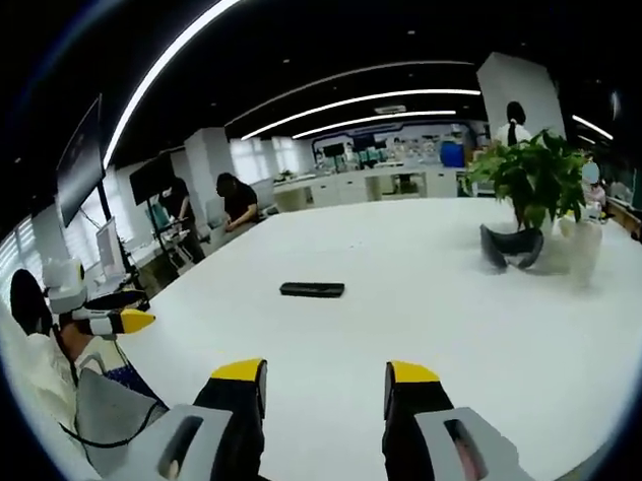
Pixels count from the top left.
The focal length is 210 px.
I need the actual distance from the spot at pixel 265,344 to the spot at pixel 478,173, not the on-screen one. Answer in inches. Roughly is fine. 26 inches
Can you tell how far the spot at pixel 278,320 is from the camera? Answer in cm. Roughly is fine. 39 centimeters
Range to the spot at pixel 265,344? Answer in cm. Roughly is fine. 34 centimeters
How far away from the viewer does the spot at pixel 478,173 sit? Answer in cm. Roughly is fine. 44 centimeters
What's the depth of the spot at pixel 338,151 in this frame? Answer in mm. 4887 millimeters
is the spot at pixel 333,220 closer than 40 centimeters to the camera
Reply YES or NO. NO
